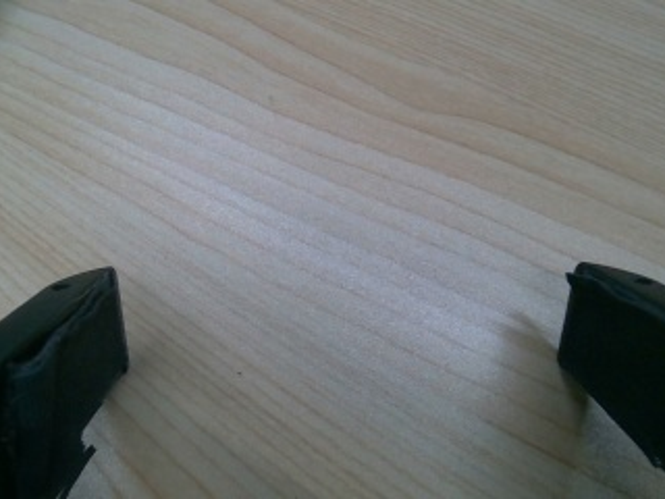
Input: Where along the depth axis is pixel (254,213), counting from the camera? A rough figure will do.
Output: 112 millimeters
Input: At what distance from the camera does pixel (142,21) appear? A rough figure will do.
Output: 140 millimeters
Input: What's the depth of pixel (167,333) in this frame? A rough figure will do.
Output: 98 millimeters
